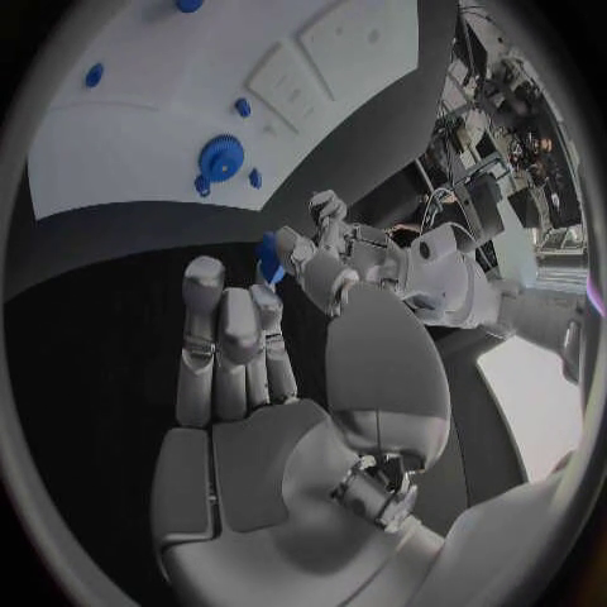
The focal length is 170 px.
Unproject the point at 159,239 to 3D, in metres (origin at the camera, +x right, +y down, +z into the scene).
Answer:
(-0.250, -0.091, 0.239)

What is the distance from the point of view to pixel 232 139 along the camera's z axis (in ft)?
0.53

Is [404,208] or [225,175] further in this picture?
[404,208]

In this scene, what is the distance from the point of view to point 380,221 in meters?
1.23

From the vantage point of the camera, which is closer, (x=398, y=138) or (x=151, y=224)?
(x=151, y=224)

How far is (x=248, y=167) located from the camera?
0.741 ft

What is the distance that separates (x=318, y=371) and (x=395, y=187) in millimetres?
1225

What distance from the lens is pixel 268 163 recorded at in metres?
0.24

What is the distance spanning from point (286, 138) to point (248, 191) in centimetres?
10.5

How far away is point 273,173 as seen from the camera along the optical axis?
0.27m

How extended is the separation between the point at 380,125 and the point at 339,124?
11.4cm

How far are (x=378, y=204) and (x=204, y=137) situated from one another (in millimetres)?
1350

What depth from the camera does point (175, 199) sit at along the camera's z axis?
189 millimetres

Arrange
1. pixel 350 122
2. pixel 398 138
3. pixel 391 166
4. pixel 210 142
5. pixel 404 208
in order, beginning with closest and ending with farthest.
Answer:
pixel 210 142
pixel 350 122
pixel 398 138
pixel 391 166
pixel 404 208

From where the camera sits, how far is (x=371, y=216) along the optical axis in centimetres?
124.5

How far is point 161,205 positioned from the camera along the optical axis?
18.4 centimetres

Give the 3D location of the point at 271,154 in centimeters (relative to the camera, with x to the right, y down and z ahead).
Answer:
(-4.3, -18.6, 22.7)

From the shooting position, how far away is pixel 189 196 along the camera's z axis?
0.665ft

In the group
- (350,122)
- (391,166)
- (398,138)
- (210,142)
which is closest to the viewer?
(210,142)

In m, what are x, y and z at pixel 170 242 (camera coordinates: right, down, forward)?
(-0.248, -0.093, 0.265)

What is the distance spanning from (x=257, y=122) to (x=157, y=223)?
196mm

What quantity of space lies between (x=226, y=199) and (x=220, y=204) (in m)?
0.01

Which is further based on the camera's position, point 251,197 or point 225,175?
point 251,197
